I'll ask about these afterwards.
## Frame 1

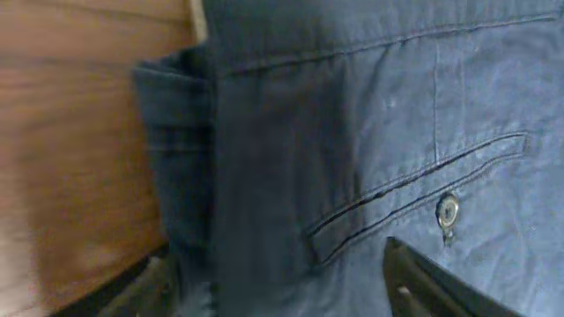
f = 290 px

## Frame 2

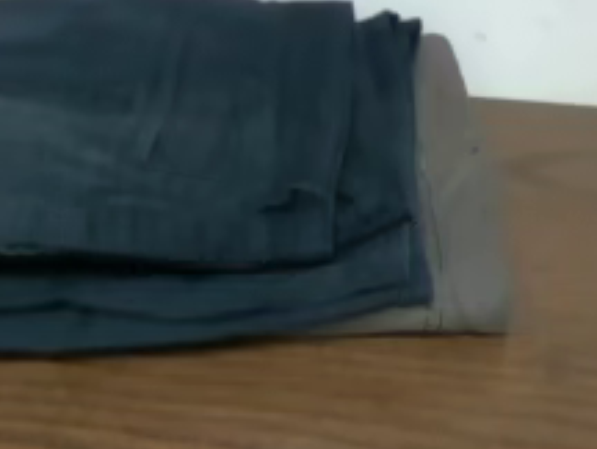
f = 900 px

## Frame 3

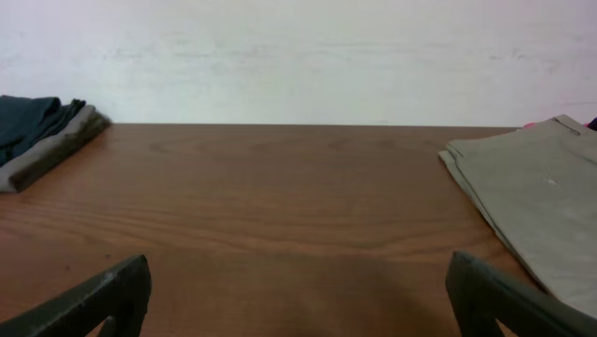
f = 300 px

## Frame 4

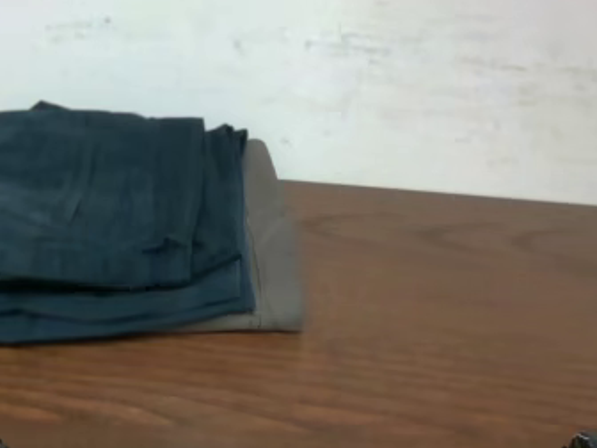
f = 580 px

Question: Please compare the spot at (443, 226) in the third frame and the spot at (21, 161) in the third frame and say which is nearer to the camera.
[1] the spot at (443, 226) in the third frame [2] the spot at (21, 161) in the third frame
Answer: [1] the spot at (443, 226) in the third frame

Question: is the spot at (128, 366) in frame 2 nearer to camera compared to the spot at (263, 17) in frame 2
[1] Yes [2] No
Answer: [1] Yes

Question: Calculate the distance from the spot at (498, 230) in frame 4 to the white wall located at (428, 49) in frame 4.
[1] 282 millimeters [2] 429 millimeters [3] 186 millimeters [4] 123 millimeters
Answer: [3] 186 millimeters

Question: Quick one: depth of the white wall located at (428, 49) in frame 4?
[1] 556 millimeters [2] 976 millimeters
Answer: [1] 556 millimeters

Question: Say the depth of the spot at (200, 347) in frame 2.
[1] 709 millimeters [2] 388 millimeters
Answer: [2] 388 millimeters

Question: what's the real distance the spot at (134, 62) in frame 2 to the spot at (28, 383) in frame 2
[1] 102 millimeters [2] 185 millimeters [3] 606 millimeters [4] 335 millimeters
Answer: [2] 185 millimeters

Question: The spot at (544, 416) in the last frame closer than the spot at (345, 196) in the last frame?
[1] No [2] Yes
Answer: [2] Yes

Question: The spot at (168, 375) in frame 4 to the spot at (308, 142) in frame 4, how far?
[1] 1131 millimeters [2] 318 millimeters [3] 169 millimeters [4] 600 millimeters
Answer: [2] 318 millimeters

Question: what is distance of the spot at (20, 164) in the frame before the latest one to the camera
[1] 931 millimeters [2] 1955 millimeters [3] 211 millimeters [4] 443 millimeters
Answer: [4] 443 millimeters

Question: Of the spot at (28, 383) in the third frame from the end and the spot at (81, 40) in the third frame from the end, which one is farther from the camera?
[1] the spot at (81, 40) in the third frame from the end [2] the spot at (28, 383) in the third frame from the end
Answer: [1] the spot at (81, 40) in the third frame from the end

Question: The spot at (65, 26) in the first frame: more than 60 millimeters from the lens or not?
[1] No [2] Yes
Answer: [2] Yes

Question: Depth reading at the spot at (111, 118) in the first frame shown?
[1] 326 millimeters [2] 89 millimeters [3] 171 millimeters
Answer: [2] 89 millimeters

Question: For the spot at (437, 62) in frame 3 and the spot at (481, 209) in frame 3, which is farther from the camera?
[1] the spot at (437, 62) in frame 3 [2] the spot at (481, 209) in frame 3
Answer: [1] the spot at (437, 62) in frame 3

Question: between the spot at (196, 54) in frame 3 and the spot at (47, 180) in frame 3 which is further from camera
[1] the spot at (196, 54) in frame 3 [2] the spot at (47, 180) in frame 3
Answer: [1] the spot at (196, 54) in frame 3

